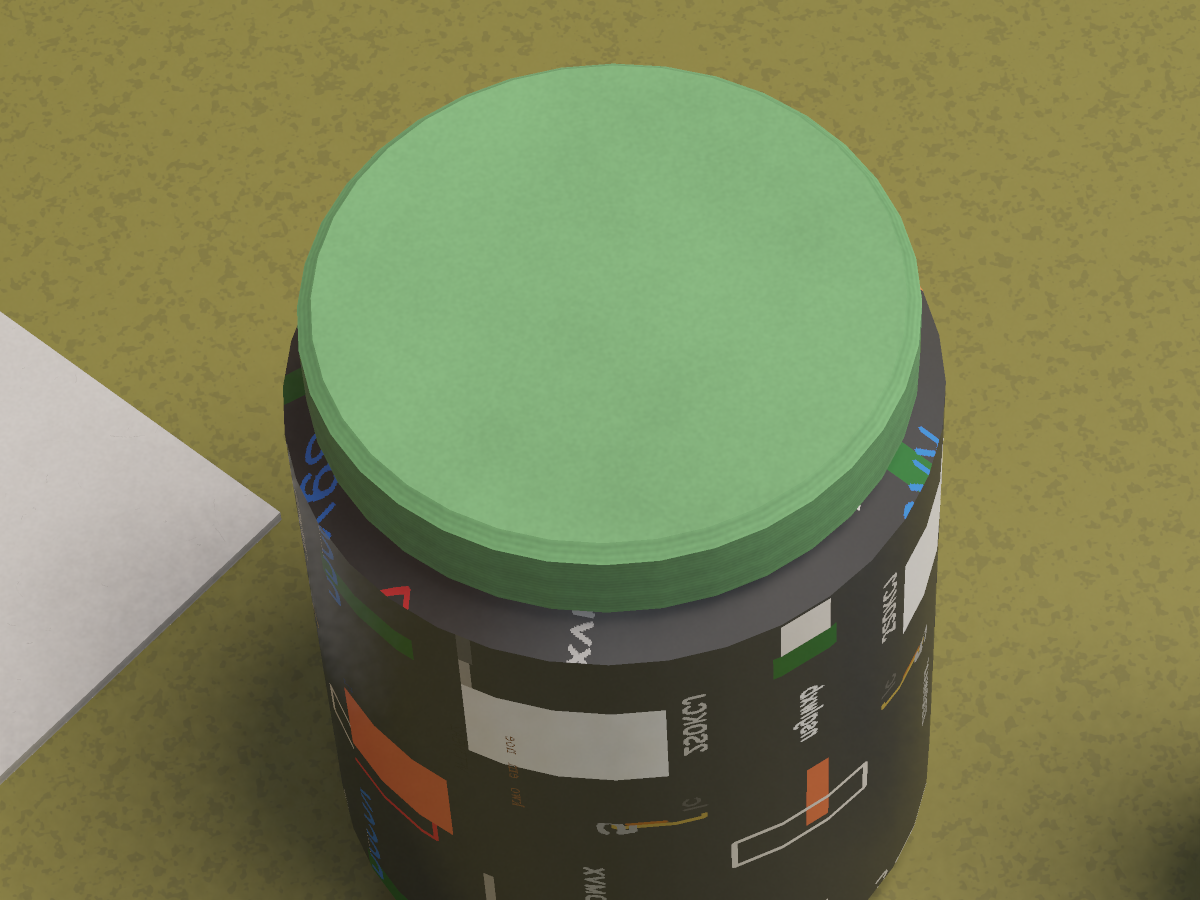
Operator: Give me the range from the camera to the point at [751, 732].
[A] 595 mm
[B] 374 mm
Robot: [A] 595 mm
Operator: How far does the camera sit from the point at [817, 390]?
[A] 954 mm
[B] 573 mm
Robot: [B] 573 mm
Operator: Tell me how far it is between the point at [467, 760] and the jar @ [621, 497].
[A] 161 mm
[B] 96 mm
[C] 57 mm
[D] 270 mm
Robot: [C] 57 mm
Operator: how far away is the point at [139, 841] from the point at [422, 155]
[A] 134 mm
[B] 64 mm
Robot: [A] 134 mm
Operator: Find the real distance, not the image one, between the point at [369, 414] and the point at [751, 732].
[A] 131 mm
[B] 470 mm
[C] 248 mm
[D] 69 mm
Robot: [D] 69 mm
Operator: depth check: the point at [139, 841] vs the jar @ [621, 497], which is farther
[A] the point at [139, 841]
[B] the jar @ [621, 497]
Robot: [A] the point at [139, 841]
